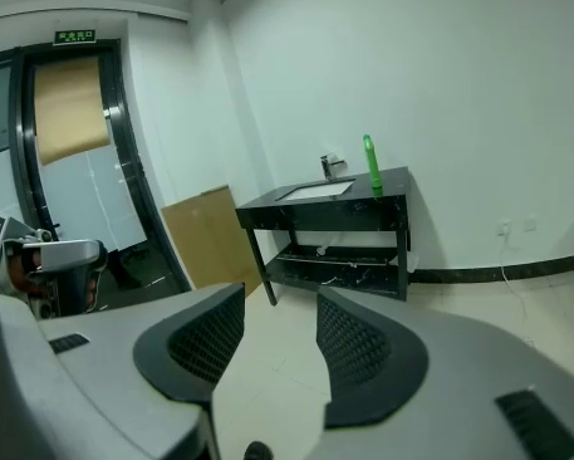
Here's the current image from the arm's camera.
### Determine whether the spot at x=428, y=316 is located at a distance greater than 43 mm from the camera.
yes

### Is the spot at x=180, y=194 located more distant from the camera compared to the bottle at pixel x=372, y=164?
yes

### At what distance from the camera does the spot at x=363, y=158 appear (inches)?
41.9

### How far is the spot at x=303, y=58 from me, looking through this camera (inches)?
36.2

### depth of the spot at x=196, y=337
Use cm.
7.6

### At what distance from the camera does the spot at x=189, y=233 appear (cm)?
129.5

